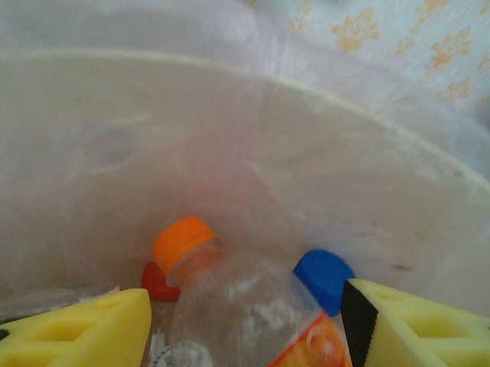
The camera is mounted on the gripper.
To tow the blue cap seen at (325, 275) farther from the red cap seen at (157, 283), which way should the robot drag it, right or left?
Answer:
Right.
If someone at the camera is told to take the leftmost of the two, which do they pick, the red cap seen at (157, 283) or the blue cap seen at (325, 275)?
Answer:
The red cap.
